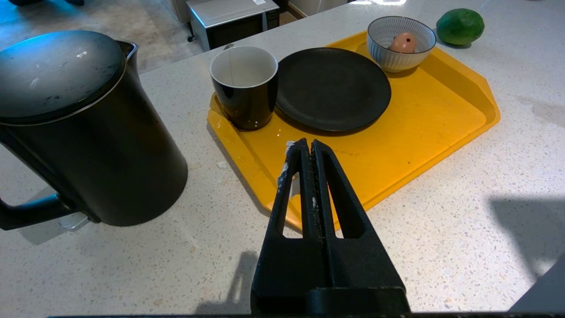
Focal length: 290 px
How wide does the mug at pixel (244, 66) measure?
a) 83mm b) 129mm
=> a
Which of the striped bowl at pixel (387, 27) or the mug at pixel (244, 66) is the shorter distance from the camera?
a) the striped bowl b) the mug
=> b
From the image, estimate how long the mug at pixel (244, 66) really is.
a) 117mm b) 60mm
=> a
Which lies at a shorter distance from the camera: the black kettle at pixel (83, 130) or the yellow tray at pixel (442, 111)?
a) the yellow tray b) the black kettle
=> b
